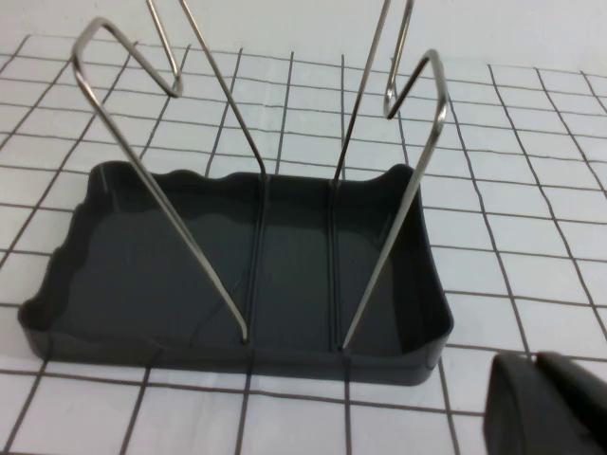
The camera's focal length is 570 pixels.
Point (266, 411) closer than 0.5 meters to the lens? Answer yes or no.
yes
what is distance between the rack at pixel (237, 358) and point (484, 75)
I'd say 0.403 meters.
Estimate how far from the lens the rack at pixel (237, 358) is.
Maybe 0.275 meters.
